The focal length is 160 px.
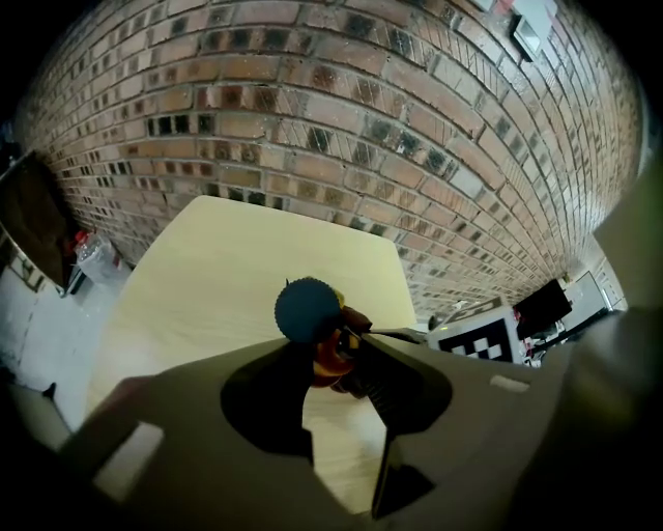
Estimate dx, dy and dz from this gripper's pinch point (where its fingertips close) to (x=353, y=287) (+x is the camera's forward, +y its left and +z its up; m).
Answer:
(0.210, -0.034, -0.003)

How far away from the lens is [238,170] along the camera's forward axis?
0.312 meters

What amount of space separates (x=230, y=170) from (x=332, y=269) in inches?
13.50

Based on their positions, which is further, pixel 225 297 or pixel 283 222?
pixel 283 222

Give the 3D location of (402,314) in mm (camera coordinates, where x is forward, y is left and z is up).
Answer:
(315, -150, -118)

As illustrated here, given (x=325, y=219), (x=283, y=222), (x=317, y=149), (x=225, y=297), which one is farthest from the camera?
(x=325, y=219)

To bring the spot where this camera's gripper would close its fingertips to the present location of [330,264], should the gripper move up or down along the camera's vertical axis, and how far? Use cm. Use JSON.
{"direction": "up", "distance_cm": 4.4}

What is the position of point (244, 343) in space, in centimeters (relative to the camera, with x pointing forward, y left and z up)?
(19.7, 13.1, -12.3)

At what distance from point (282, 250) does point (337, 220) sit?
7.32 inches

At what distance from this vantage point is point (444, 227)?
0.438 meters

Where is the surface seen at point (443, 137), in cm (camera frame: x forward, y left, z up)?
(24.2, -23.7, 26.5)

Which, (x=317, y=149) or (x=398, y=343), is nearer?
(x=398, y=343)

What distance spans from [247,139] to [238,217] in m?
0.180

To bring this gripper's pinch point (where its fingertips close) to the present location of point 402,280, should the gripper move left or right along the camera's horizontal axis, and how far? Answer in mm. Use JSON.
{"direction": "right", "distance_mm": 168}

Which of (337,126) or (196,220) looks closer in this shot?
(337,126)

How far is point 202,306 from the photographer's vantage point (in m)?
0.204

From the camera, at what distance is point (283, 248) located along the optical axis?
12.87 inches

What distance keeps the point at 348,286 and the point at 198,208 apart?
420 mm

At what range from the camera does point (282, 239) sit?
0.342 m

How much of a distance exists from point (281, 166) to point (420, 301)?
97.2cm

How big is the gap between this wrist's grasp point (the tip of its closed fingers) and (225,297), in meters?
0.222

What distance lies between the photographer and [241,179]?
330 mm

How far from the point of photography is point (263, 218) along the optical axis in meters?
0.364

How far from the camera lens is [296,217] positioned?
40.4 centimetres

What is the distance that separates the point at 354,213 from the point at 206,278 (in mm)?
372

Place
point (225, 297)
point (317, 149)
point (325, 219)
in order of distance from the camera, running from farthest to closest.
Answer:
point (325, 219) > point (317, 149) > point (225, 297)

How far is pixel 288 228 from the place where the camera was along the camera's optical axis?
0.368 m
